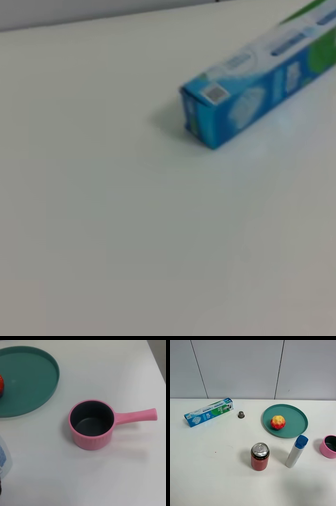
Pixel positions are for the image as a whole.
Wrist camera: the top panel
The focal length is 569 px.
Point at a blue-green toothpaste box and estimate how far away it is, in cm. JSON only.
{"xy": [289, 55], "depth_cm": 51.0}
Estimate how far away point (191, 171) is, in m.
0.51
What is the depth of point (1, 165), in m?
0.53
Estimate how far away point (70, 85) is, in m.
0.60
